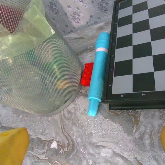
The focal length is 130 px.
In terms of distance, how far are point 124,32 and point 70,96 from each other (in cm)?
21.4

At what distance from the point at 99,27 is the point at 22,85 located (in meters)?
0.335

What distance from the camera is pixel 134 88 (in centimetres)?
24.4

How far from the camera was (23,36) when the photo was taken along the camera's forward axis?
21.6cm

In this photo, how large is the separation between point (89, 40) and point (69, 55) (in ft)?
0.537

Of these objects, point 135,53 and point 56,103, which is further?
point 56,103

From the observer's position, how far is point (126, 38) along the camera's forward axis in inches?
12.59

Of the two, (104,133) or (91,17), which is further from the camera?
(91,17)

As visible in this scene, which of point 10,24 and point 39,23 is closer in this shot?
point 10,24

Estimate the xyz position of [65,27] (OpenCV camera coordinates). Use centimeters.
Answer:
(-7.0, -23.5, 57.4)

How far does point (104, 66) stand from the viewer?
0.332 metres

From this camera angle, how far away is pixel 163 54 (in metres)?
0.248

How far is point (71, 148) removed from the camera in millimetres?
294

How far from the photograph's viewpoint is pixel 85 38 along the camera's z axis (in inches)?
18.76

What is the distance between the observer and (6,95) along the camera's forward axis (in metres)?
0.277

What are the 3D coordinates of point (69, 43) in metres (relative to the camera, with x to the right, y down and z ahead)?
(-0.051, -0.148, 0.517)

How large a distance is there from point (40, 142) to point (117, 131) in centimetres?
20.4

